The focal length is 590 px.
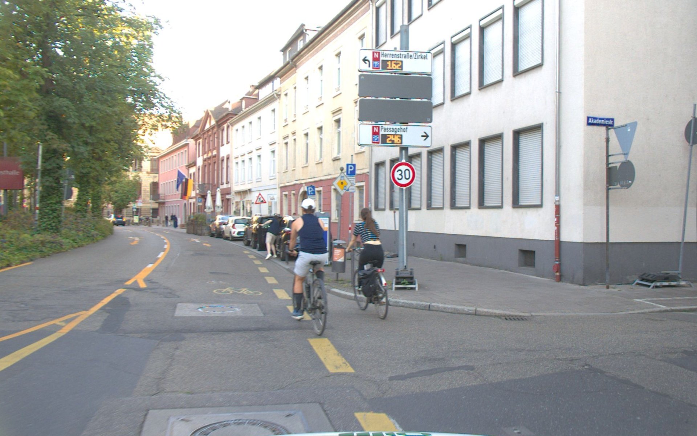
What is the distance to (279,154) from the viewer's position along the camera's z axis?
4381cm

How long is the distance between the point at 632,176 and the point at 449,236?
8044mm

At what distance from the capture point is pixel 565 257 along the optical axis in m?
14.2

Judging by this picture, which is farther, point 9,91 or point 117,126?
point 117,126

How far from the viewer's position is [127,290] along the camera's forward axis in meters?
11.3

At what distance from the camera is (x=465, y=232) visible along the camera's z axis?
18.8 metres

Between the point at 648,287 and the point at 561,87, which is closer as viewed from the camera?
the point at 648,287

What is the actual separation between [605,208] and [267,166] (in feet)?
118

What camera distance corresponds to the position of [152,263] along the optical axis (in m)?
17.8

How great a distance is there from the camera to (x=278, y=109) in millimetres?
44527

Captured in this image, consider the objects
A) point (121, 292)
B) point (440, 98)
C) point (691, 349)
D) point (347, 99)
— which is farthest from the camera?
point (347, 99)

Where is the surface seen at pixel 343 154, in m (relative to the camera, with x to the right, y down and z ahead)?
(-0.56, -2.98, 30.81)

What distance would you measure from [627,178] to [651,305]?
284 centimetres

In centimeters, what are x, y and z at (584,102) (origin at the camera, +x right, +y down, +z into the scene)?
(536, -247, 1362)

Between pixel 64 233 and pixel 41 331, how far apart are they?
17174mm

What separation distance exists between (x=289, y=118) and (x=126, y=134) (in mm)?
10883

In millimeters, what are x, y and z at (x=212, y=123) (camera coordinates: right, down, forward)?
(-15878, -9709, 65791)

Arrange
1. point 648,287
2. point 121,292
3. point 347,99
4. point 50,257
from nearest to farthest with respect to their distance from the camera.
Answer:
point 121,292 < point 648,287 < point 50,257 < point 347,99

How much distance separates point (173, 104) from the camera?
2715 cm

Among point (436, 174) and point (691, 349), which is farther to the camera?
point (436, 174)

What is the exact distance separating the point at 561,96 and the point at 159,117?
18716mm

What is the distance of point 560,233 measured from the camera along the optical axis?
1423 centimetres

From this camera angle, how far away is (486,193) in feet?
58.5
